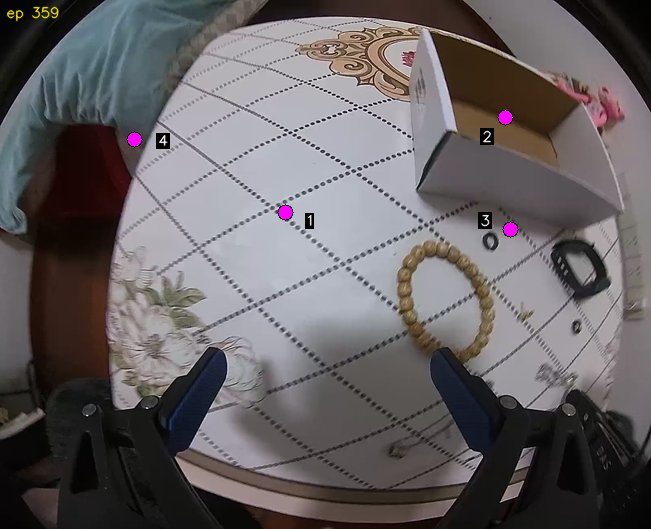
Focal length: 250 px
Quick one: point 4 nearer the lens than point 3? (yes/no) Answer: No
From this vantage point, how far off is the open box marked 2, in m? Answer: 0.161
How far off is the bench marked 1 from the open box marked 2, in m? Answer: 0.233
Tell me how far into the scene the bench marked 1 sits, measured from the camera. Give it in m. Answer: 0.165
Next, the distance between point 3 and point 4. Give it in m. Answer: 0.394
